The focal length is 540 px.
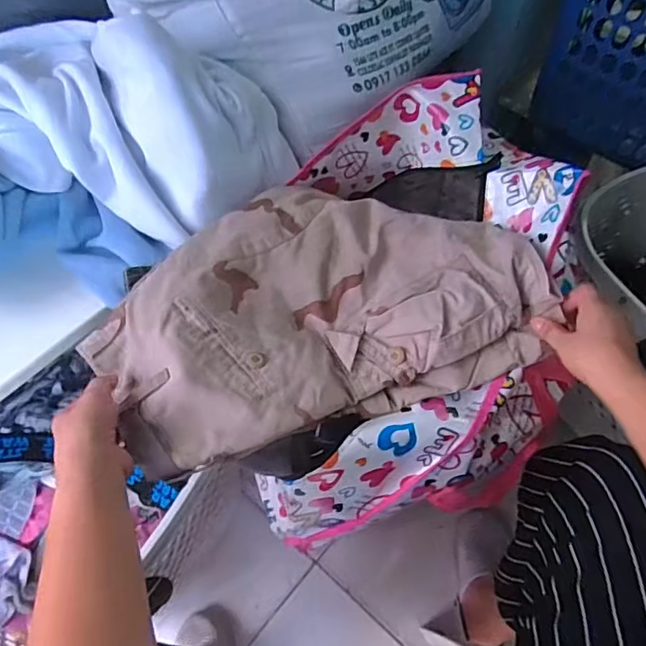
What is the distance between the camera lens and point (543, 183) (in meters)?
0.59

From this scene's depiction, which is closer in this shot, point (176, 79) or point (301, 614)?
point (176, 79)

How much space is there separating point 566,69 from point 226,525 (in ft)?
3.06

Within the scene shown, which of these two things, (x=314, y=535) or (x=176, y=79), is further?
(x=314, y=535)

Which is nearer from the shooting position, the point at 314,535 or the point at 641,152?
the point at 314,535

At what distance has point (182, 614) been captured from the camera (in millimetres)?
847

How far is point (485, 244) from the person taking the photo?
58.3 centimetres

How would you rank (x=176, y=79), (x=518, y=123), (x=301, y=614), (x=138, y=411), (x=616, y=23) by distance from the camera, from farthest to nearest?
1. (x=518, y=123)
2. (x=301, y=614)
3. (x=616, y=23)
4. (x=176, y=79)
5. (x=138, y=411)

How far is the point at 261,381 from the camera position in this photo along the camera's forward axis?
51.1 cm

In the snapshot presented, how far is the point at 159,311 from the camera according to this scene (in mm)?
531

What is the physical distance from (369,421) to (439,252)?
0.20 m

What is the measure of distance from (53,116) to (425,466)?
1.762 feet

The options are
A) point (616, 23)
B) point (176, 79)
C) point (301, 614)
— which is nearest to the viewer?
point (176, 79)

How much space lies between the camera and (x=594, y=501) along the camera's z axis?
53.3 cm

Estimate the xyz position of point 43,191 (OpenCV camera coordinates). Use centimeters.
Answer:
(-31.7, -14.9, 61.0)

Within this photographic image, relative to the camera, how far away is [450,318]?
1.783 feet

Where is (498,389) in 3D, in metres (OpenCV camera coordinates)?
(0.182, 0.069, 0.558)

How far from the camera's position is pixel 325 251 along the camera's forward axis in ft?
1.95

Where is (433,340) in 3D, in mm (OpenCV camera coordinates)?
(111, 18, 539)

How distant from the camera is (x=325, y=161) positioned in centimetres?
66.2

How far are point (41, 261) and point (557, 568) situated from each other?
634 mm

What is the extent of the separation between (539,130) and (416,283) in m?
0.65
